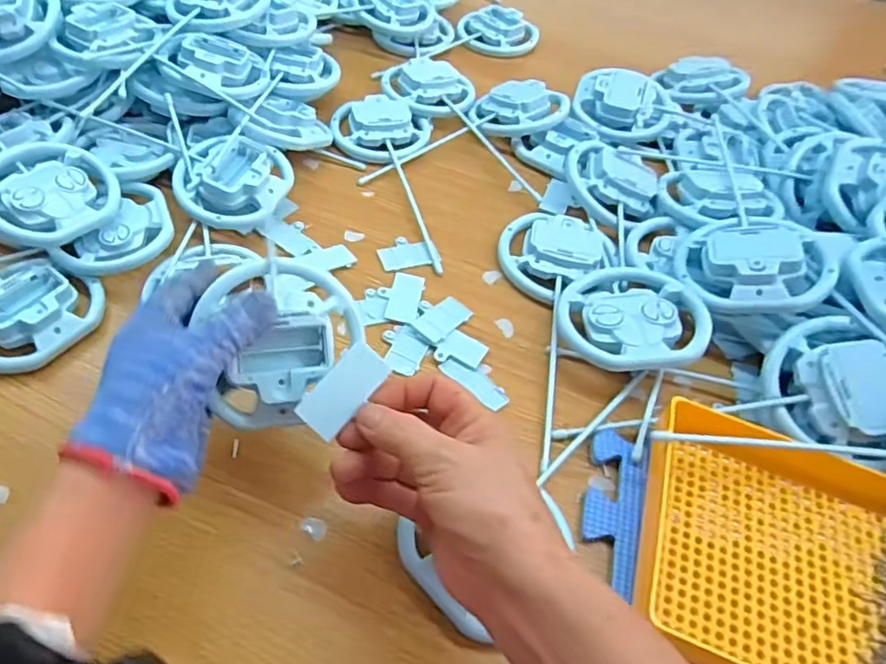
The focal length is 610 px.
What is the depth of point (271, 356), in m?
0.349
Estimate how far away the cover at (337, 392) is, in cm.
32.7
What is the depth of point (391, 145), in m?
0.576
